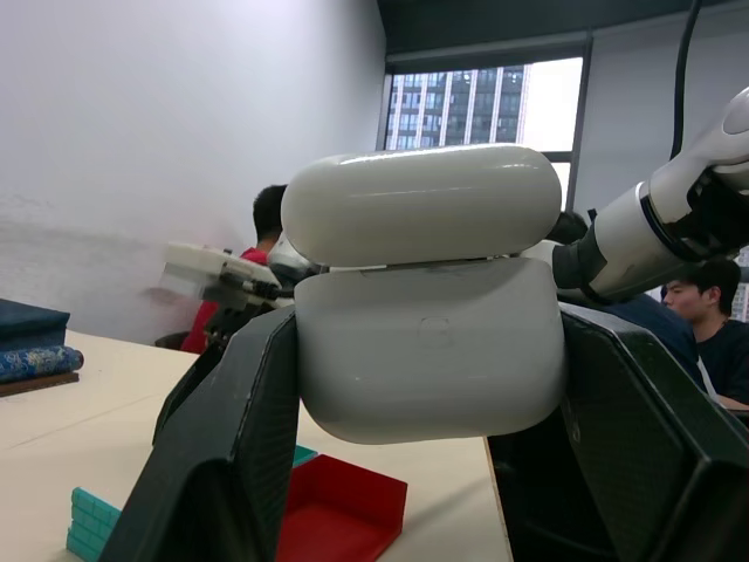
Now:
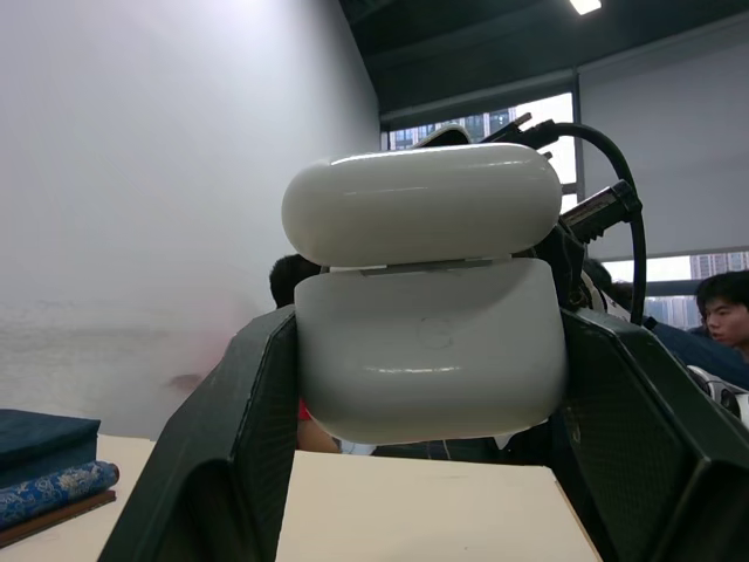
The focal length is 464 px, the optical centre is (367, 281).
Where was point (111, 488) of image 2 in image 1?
[75, 371]
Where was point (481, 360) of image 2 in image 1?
moved
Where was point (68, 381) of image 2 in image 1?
[43, 276]
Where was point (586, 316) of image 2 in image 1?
on the gripper
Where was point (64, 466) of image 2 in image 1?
[33, 345]
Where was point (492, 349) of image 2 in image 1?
moved
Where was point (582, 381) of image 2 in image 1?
on the gripper
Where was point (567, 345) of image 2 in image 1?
on the gripper
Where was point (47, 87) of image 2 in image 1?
out of view
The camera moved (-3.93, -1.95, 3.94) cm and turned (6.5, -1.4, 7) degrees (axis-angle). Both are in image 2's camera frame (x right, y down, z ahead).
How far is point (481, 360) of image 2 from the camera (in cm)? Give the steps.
In image 1: it moved, so can't triangulate
Depth by eye ≈ 8.5 cm
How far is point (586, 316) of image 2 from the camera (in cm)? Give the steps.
In image 1: it moves with the camera, so can't triangulate
Depth by eye ≈ 8.7 cm
